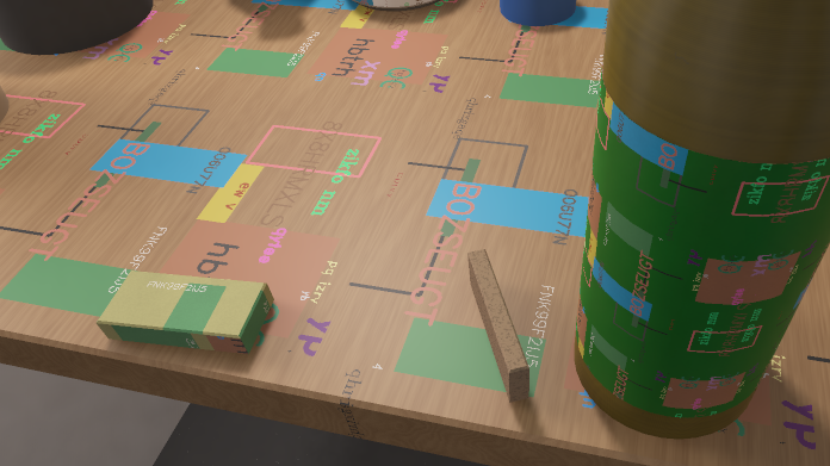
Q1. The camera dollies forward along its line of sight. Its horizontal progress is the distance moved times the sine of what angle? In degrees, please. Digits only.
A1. 46

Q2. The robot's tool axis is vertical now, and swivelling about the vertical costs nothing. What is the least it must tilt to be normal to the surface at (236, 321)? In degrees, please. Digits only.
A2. 0

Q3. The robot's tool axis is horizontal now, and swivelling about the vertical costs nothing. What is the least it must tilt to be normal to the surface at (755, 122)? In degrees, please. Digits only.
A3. 0

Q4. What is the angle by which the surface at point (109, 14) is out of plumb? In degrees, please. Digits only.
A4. 0

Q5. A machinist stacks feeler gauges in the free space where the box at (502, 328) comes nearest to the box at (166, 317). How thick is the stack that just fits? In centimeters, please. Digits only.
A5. 8.3

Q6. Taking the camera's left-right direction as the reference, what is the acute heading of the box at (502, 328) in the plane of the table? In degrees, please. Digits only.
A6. 79

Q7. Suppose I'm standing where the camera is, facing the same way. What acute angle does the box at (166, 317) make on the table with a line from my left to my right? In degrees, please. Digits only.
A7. 13

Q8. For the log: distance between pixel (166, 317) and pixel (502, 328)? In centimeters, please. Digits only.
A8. 13.4

